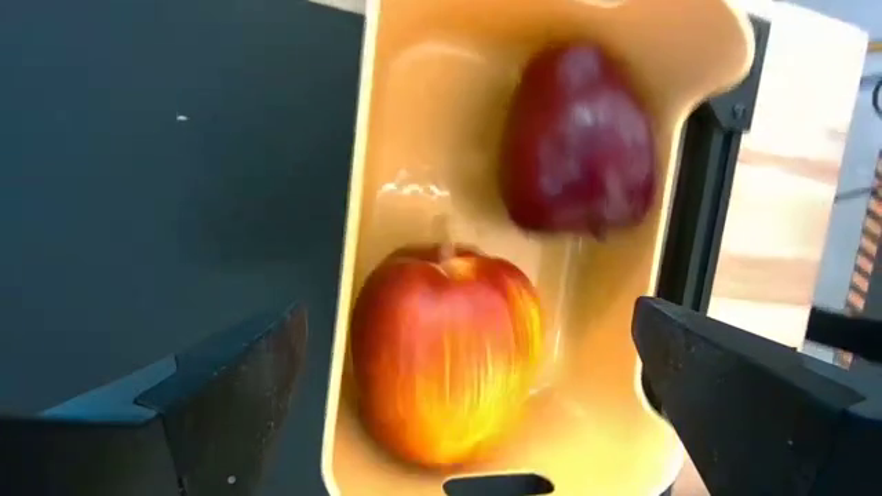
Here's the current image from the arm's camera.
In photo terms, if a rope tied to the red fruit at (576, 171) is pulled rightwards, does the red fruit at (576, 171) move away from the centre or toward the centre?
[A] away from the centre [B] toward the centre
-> A
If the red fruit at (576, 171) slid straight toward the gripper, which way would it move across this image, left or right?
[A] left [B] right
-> A
